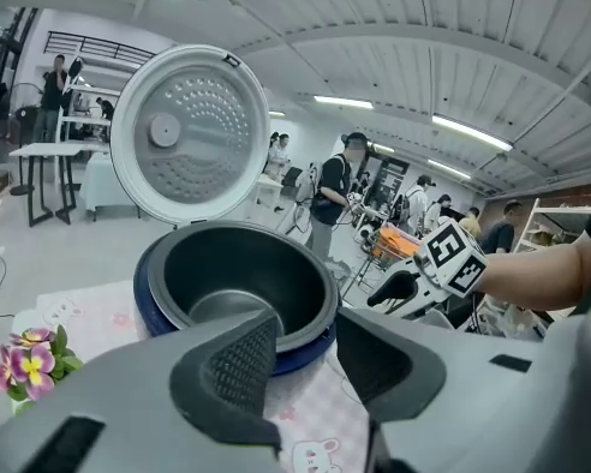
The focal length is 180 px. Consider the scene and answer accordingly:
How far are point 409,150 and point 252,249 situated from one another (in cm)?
508.4

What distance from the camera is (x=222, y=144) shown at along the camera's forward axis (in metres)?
0.275

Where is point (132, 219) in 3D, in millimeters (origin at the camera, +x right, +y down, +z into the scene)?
(-1893, -168, 1727)

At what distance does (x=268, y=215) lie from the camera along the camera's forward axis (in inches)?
123.67

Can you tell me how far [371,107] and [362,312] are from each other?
11.505ft

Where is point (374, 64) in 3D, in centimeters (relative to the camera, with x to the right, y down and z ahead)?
(109.7, -241.5, 180.5)

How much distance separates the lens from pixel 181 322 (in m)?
0.133

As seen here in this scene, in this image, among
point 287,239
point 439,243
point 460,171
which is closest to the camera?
point 439,243

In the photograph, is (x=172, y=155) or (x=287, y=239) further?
(x=287, y=239)

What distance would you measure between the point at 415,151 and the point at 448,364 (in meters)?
5.266

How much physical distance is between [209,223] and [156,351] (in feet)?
0.824

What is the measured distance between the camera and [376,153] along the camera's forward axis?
4357mm

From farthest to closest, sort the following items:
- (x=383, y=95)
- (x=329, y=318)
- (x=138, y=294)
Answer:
1. (x=383, y=95)
2. (x=329, y=318)
3. (x=138, y=294)

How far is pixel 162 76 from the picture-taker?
14.3cm

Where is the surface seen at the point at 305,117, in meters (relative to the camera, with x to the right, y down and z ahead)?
(0.243, -3.045, 4.092)

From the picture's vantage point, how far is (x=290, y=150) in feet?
14.417

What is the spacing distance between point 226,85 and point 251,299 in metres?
0.378

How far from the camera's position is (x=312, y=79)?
2752mm

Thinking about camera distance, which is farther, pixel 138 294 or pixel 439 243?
pixel 439 243

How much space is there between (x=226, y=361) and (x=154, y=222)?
2428mm

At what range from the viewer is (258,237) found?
331 mm

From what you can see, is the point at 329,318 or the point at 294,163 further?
the point at 294,163

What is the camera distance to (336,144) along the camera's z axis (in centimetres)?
408.7
